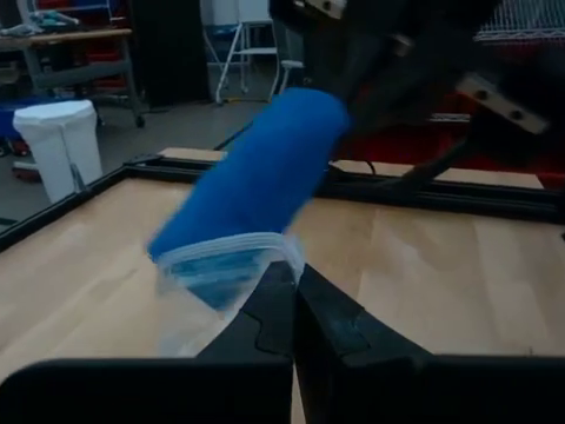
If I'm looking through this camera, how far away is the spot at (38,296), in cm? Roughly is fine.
41 centimetres

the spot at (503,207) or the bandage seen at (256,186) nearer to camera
The bandage seen at (256,186)

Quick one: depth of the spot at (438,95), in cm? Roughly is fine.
21 centimetres

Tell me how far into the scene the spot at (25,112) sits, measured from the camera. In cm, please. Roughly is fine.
210 centimetres

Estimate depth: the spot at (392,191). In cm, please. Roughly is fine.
59 centimetres

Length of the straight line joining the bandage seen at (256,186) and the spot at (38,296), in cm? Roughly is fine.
38 centimetres

